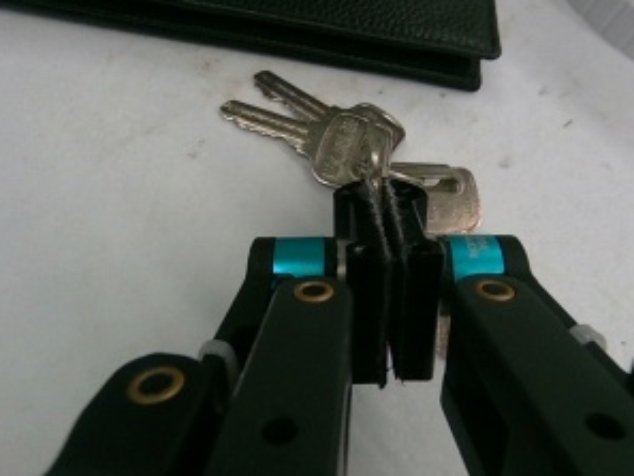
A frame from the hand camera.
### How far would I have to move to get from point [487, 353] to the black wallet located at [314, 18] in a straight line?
It's about 11.5cm.

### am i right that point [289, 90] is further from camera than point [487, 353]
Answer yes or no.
Yes.

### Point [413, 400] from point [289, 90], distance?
It's about 9.8cm.

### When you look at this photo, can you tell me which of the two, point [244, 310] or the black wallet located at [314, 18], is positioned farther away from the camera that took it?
My answer is the black wallet located at [314, 18].

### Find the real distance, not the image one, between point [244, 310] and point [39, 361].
Around 6.0cm.

